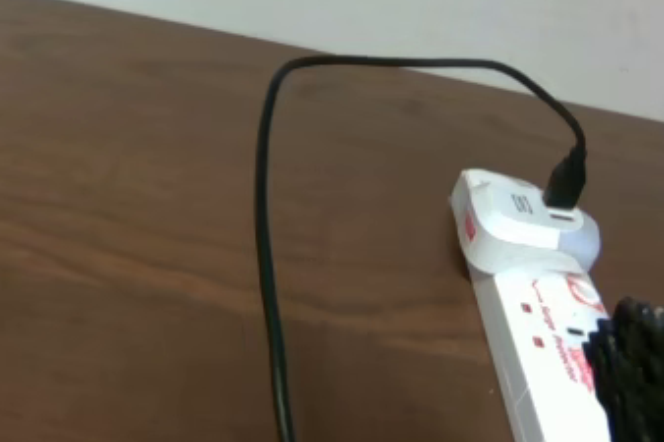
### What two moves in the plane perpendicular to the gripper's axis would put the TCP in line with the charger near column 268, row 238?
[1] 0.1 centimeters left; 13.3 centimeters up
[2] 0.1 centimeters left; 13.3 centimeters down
2

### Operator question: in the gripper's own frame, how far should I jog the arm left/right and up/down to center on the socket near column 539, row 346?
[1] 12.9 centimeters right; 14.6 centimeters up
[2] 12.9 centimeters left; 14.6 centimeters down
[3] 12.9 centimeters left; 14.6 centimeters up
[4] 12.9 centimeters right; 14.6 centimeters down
4

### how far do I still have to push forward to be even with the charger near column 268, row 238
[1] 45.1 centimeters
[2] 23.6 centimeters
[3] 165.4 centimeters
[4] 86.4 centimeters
2

